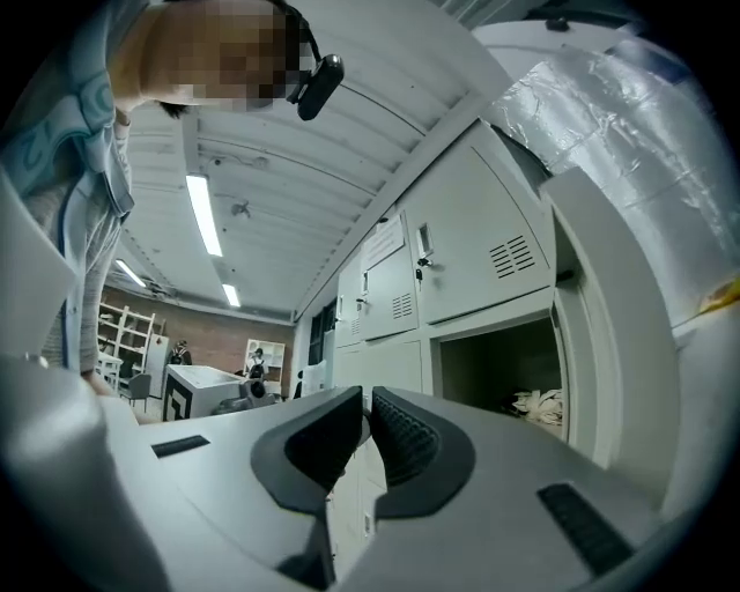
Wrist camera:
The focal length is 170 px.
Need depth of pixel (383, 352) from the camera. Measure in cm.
51.0 centimetres
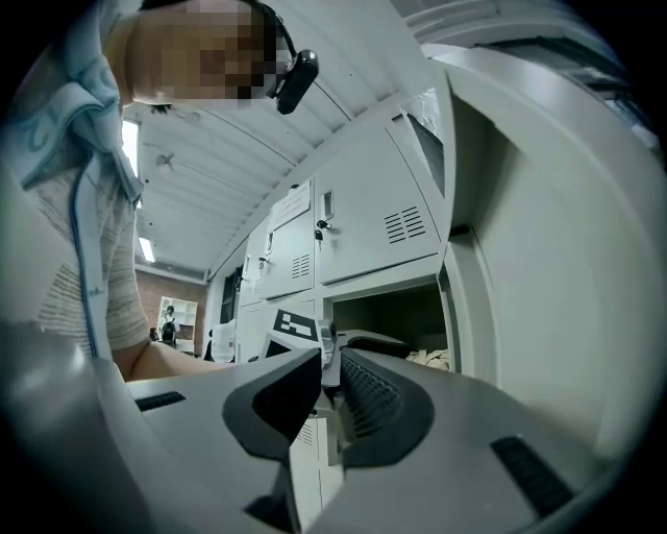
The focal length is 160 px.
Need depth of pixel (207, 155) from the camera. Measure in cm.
120.4 centimetres
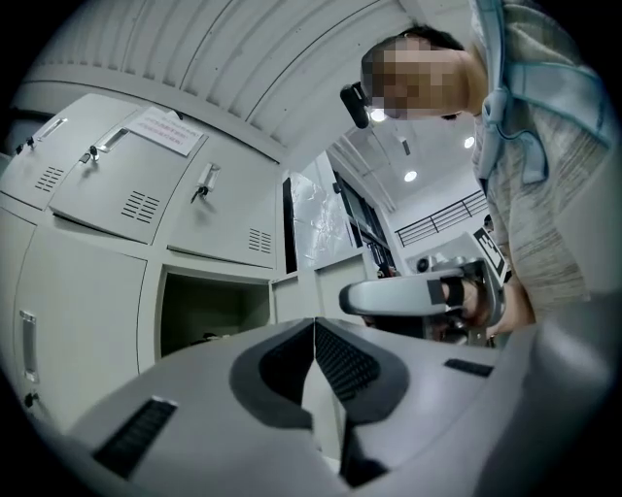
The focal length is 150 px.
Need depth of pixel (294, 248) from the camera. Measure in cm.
51.7 centimetres
